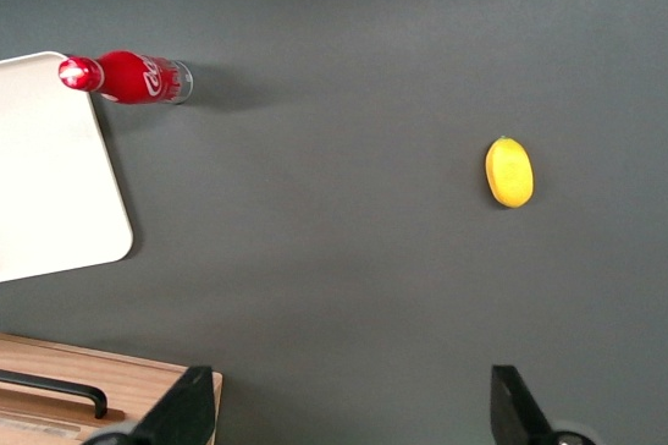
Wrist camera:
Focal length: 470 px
Which side of the lemon near (511, 174) is its far side from the gripper, left or right, as the camera sees it?
A. right B. left
A.
Seen by the camera, which item is not farther right, the lemon near (511, 174) or the bottle near (133, 77)?
A. the lemon B. the bottle
B.
Which has less clearance from the photo's bottom edge, the bottle near (133, 77) or the lemon near (511, 174)?
A. the lemon B. the bottle
A.
If the bottle near (133, 77) had to be moved to sit on the centre marker, should it go left or right?
A. right B. left
A.
